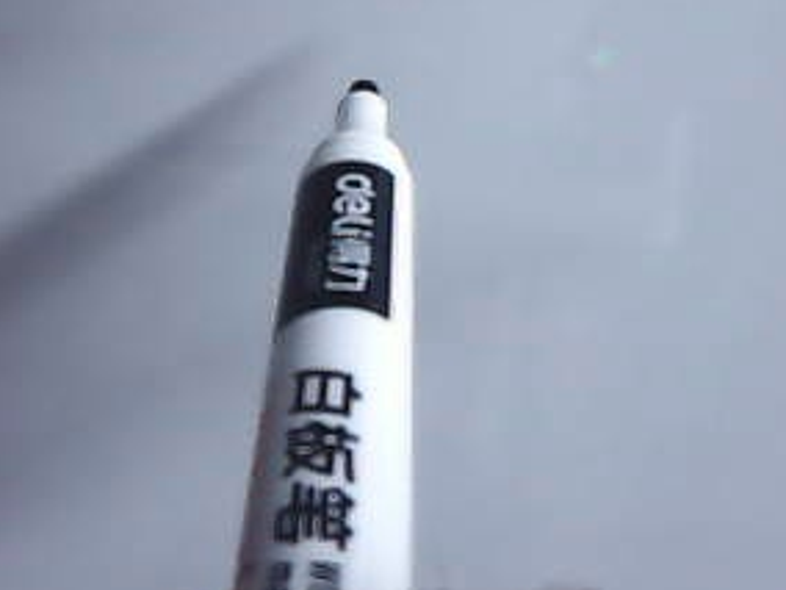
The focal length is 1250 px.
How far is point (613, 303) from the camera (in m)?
0.249
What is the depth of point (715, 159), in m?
0.228
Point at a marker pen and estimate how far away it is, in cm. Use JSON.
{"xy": [325, 560], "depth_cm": 9.4}
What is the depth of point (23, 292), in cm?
26.9
